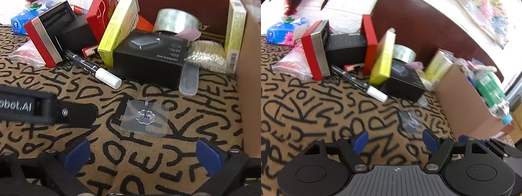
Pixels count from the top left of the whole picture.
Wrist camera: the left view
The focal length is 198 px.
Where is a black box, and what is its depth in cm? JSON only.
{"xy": [150, 59], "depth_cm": 27.3}
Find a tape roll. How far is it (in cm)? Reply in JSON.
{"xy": [176, 21], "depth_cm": 35.4}
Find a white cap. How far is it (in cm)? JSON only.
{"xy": [108, 78], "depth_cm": 29.5}
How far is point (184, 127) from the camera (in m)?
0.236
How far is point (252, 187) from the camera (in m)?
0.056
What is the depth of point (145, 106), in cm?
26.3
